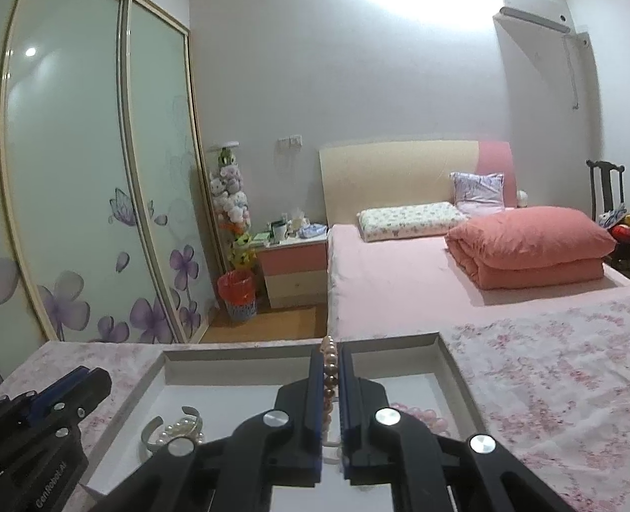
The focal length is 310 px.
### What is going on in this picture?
A black gripper is holding a string of beads above a shallow white tray in a bedroom, with a bed and a wardrobe in the background.

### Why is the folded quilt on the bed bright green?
It's actually coral pink, not green.

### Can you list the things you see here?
There's a black gripper, a beaded strand, a tray with jewellery, a flowery cloth, a bed with pillows and a quilt, a nightstand, a red bin, stuffed toys, a dark chair and a sliding-door wardrobe.

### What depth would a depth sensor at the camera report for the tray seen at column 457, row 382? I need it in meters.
0.24

